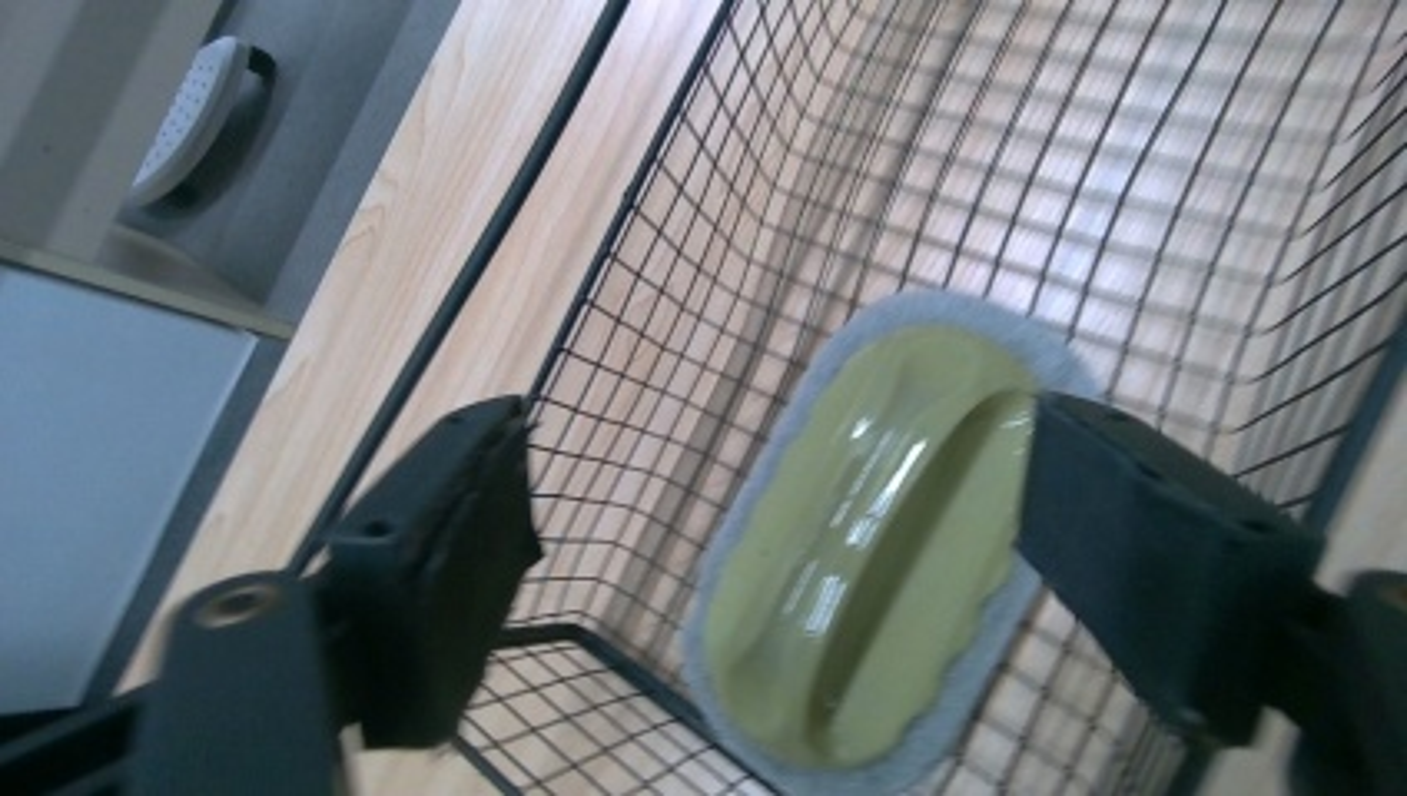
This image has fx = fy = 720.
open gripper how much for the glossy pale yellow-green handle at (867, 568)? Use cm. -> My estimate is 5.8 centimetres.
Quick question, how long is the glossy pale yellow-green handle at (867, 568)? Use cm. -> Best guess, 11.5 centimetres.
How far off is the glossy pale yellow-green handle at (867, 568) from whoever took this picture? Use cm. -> Its depth is about 16.7 centimetres.
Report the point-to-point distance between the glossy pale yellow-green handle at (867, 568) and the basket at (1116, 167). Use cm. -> It's about 13.5 centimetres.
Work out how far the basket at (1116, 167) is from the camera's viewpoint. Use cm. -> It's 20.1 centimetres away.
